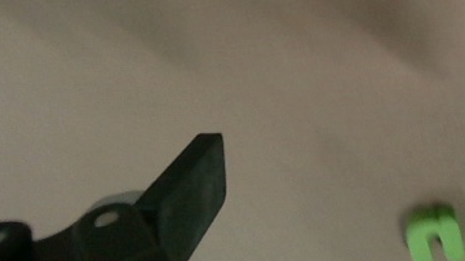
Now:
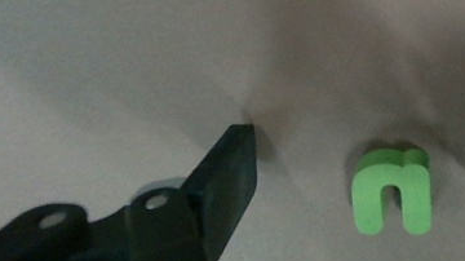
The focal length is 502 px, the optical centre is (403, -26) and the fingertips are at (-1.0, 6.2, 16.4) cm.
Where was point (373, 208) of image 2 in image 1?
[424, 251]
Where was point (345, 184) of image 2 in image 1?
[401, 237]
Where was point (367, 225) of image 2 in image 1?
out of view
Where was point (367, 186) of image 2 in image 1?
[417, 236]
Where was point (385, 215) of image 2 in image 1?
[433, 254]
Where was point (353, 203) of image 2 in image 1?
[409, 249]
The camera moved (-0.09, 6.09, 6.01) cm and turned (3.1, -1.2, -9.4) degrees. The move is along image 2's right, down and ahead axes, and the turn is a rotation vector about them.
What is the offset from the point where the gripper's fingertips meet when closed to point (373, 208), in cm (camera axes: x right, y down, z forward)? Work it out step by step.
Match in image 1: (424, 251)
Lens distortion: small
Without the rotation = (424, 251) rotated by (-3.1, 1.2, 9.4) degrees = (386, 288)
Parallax in y = 288 - 208 = 80 px
Pixels from centre = 288 - (-26) = 314 px
Depth = (focal length * move down - pixels from centre * move ahead) / parallax = (502 * 6.09 - 314 * 6.01) / 80 = (3057.18 - 1887.14) / 80 = 1170.04 / 80 = 14.6 cm
Right of the camera = (x - centre x) * depth / focal length = (373 - 403) * 14.6 / 502 = -0.9 cm
Down from the camera = (y - centre y) * depth / focal length = (208 - (-26)) * 14.6 / 502 = 6.8 cm
Offset = (right, down, depth) - fingertips = (-0.9, 6.8, 14.6) - (-1.0, 6.2, 16.4) = (0.1, 0.6, -1.8) cm
Between the fingers? yes
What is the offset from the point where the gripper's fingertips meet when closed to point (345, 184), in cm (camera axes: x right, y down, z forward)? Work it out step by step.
Match in image 1: (401, 237)
Lens distortion: small
Without the rotation = (401, 237) rotated by (-3.1, 1.2, 9.4) degrees = (365, 269)
Parallax in y = 269 - 184 = 85 px
Pixels from centre = 269 - (-26) = 295 px
Depth = (focal length * move down - pixels from centre * move ahead) / parallax = (502 * 6.09 - 295 * 6.01) / 85 = (3057.18 - 1772.95) / 85 = 1284.23 / 85 = 15.1 cm
Right of the camera = (x - centre x) * depth / focal length = (345 - 403) * 15.1 / 502 = -1.7 cm
Down from the camera = (y - centre y) * depth / focal length = (184 - (-26)) * 15.1 / 502 = 6.3 cm
Offset = (right, down, depth) - fingertips = (-1.7, 6.3, 15.1) - (-1.0, 6.2, 16.4) = (-0.7, 0.1, -1.3) cm
Between the fingers? yes
